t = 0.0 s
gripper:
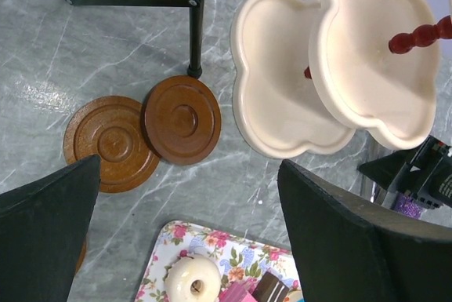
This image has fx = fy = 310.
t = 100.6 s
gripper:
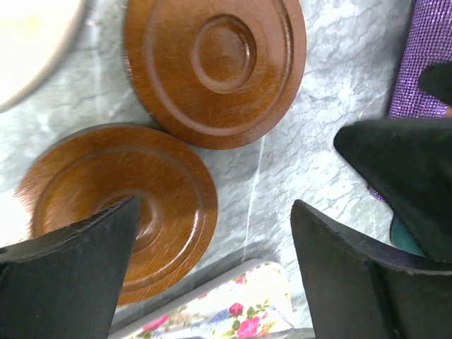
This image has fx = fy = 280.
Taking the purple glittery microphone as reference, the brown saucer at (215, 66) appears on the left side in the photo.
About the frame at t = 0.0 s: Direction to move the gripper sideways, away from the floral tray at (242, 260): left.
